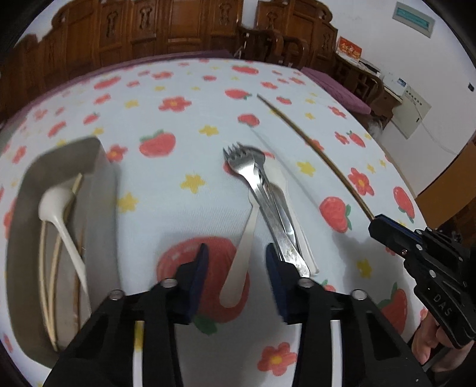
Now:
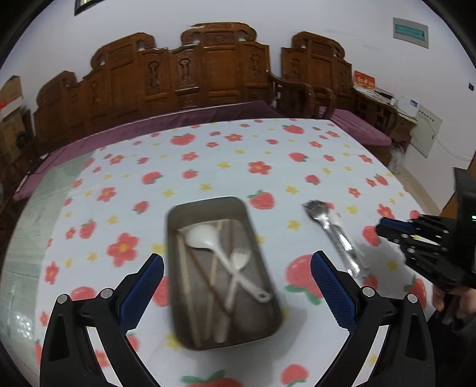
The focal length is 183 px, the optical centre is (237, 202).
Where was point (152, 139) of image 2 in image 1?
[80, 87]
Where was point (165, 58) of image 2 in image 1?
[126, 7]
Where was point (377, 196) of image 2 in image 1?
[350, 157]
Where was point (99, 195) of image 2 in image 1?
[14, 157]
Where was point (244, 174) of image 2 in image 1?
[150, 112]
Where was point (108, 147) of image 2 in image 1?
[42, 103]
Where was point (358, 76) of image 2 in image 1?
[343, 42]
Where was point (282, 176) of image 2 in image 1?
[202, 113]
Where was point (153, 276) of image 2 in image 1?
on the gripper
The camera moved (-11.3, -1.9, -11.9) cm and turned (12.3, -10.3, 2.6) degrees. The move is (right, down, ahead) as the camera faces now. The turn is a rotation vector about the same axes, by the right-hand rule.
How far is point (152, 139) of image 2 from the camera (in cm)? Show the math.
In image 1: (80, 87)
Lens distortion: too large to triangulate
Depth ≈ 55.8 cm
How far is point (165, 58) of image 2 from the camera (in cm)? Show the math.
In image 1: (126, 7)
Lens distortion: too large to triangulate
Depth ≈ 87.4 cm
